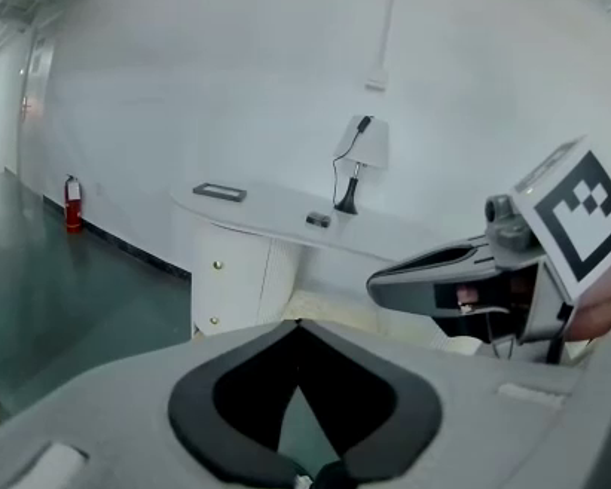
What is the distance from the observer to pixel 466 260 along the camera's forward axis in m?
0.15

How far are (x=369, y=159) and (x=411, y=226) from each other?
37.9cm

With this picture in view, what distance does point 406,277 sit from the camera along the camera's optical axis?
0.552 ft

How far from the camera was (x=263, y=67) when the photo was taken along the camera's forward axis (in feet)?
2.84

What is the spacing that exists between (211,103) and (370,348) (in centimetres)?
128.1

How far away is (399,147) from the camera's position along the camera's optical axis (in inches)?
35.02

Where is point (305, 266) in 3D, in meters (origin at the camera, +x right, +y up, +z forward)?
(0.000, -0.117, 1.168)

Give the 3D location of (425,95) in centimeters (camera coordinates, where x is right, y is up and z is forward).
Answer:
(53.9, 64.0, 78.5)

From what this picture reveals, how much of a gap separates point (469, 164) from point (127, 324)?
1.85m

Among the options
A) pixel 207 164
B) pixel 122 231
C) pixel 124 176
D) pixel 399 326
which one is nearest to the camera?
pixel 399 326

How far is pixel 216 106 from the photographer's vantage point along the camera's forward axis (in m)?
0.97

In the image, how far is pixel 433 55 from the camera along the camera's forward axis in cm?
70.9

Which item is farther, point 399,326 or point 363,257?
point 399,326

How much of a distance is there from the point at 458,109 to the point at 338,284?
1.03 metres

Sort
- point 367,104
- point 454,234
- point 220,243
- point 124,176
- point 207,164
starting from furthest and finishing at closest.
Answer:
point 124,176 > point 207,164 > point 454,234 > point 367,104 > point 220,243

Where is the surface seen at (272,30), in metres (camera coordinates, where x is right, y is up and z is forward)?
(-0.160, 1.029, 0.788)

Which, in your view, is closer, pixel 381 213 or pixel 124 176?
pixel 381 213

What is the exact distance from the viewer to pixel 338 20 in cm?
72.4

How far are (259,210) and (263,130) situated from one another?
55.4 centimetres

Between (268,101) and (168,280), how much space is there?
1257 mm

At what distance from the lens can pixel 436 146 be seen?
0.85 m

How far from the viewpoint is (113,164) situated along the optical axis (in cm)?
122.7
